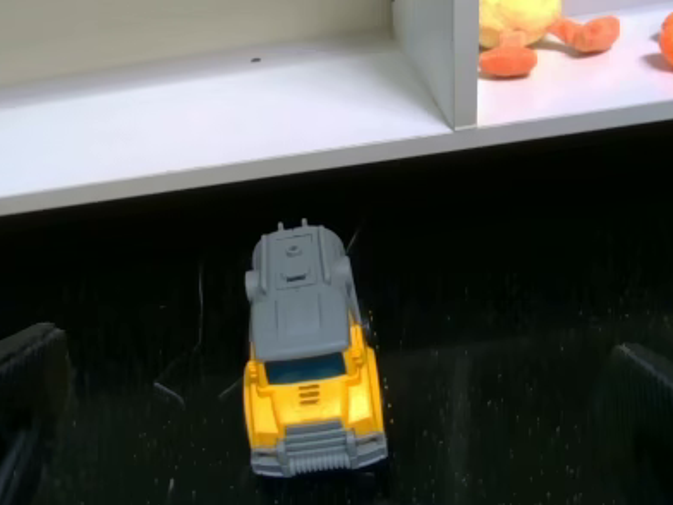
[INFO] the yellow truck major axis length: 109 mm
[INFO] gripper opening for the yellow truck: 48 mm
